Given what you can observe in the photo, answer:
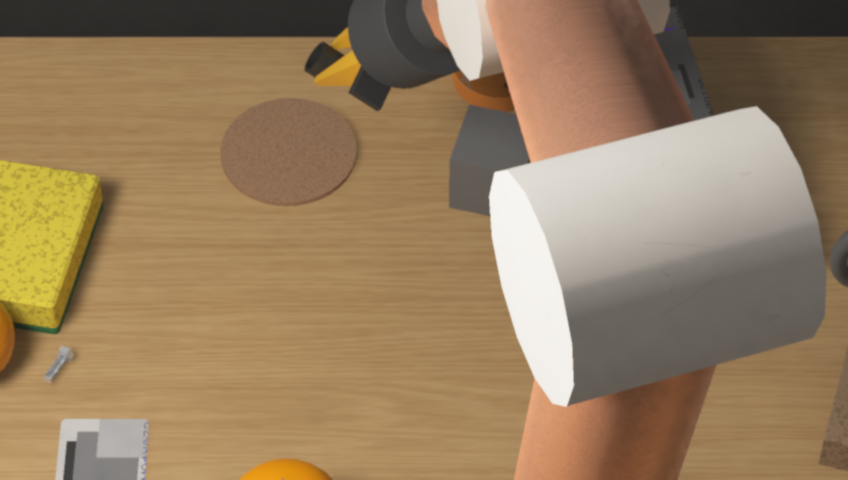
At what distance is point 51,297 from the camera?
1.644 metres

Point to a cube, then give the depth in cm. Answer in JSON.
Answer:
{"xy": [483, 156], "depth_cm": 169.3}

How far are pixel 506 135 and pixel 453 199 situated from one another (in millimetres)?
56

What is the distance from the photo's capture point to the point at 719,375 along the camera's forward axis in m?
1.647

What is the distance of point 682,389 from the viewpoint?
1047 mm

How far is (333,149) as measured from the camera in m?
1.755

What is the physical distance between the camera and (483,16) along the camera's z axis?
1.315 meters

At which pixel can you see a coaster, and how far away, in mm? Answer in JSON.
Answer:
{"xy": [288, 152], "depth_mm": 1753}

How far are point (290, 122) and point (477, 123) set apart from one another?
0.452 ft

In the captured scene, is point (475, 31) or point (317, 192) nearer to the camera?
point (475, 31)

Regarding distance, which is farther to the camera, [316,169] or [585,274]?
[316,169]

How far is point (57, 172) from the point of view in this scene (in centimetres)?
170.7

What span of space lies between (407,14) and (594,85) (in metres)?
0.376

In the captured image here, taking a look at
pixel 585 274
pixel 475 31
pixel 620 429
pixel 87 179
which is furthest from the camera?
pixel 87 179

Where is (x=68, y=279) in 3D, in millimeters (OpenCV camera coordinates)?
(-225, 25, 1667)

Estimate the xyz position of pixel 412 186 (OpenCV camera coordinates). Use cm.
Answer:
(-0.8, -3.5, 174.1)

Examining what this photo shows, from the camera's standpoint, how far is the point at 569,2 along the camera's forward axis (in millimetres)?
1197

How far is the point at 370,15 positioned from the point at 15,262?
0.329 meters

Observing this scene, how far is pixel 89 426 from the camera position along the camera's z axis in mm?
1622
